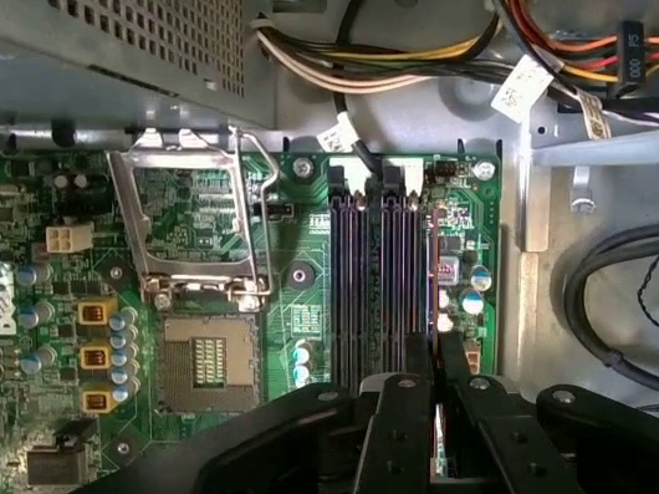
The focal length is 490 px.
Would the open processor socket go between two walls 0.029 m apart? Return a boolean.
false

